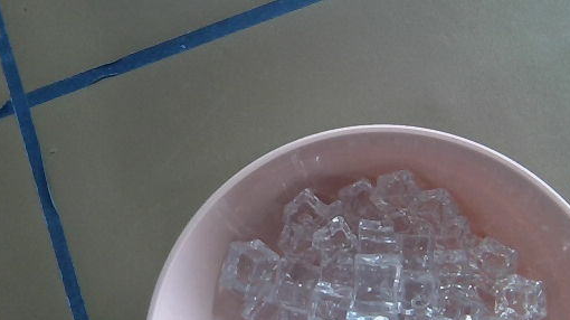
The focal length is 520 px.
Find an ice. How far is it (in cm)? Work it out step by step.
Location: (249, 262)
Opposite edges: (240, 292), (258, 239)
Apparent size = sqrt((258 - 240)**2 + (292 - 239)**2) = 56 px
True size ~ 2.9 cm
Distance = focal length * true size / apparent size = 520 * 2.9 / 56 = 26.9 cm
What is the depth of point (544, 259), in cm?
24.6
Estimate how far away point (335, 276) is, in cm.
26.9
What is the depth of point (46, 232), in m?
0.333
